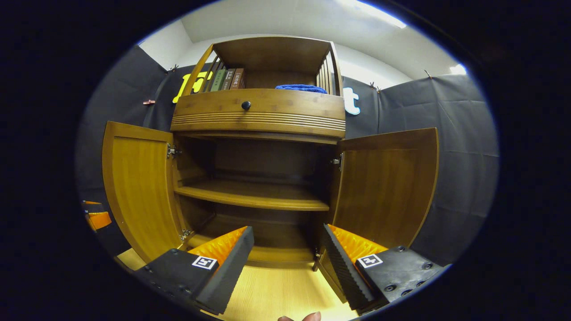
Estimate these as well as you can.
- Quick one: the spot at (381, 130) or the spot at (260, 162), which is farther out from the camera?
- the spot at (381, 130)
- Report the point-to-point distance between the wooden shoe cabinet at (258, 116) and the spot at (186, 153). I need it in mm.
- 335mm
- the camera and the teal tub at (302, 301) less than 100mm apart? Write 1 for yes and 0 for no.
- no teal tub visible
